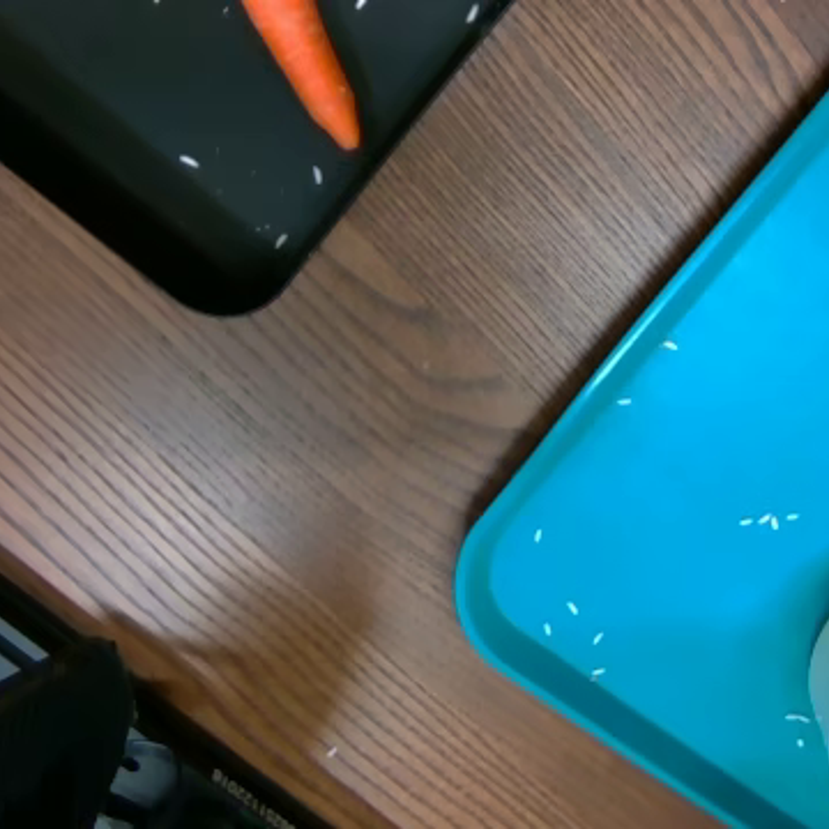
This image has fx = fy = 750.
If you stood beside the camera facing the same way as the lens, which side is the black tray at (97, 88) on, right or left?
A: right
B: left
-> B
Suppose the photo fades out column by column, beginning on the left. Is the black tray at (97, 88) gone before the middle of the picture?
A: no
B: yes
-> B
